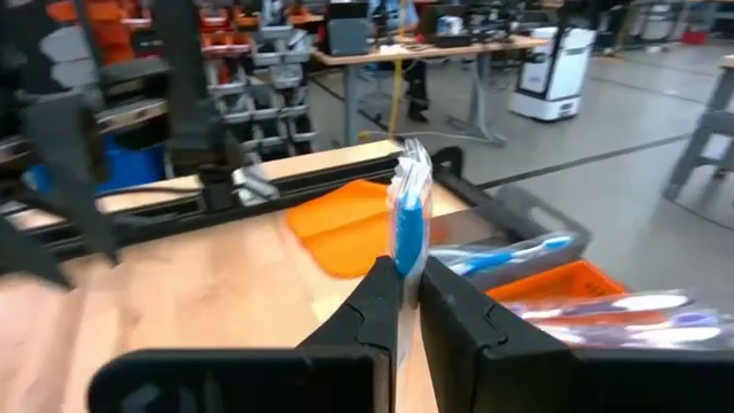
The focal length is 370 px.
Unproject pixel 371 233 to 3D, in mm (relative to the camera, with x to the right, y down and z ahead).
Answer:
(3, 37, 542)

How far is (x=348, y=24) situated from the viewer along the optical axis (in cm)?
201.9

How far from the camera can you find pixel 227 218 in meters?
0.568

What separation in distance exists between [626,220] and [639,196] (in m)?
0.355

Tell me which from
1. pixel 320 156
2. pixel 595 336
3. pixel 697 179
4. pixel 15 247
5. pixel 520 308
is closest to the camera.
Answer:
pixel 15 247

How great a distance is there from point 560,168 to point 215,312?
2.755 meters

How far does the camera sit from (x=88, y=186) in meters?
0.176

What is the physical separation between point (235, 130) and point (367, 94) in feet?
6.067

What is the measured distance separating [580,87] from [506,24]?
124.9 cm

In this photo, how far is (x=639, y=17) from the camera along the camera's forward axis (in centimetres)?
524.7

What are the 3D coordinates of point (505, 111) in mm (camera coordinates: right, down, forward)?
(1362, -961, 3691)

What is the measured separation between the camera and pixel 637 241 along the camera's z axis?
6.347ft

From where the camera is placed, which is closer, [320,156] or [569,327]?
[569,327]

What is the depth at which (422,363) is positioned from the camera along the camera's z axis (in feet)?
1.208

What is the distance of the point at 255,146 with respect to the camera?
7.087ft

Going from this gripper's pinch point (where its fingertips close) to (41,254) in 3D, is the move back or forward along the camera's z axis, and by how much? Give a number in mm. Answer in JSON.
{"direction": "forward", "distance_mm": 46}

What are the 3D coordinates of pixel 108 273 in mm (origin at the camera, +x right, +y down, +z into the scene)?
(-335, 84, 473)

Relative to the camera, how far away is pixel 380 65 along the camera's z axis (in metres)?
3.505

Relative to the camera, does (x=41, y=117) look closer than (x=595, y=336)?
Yes

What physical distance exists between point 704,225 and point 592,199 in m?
0.565

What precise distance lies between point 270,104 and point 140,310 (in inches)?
73.62

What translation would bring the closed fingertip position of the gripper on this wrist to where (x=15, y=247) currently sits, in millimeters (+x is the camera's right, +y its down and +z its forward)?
(-157, -2, 43)

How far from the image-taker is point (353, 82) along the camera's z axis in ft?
8.362

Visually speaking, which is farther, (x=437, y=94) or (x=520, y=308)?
(x=437, y=94)

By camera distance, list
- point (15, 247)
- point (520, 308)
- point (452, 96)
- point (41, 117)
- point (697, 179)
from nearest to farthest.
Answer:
point (15, 247), point (41, 117), point (520, 308), point (697, 179), point (452, 96)

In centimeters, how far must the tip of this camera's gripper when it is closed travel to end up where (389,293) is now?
3.1

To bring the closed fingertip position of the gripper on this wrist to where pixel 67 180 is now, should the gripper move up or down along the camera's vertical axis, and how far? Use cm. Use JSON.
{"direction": "up", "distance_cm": 3.2}
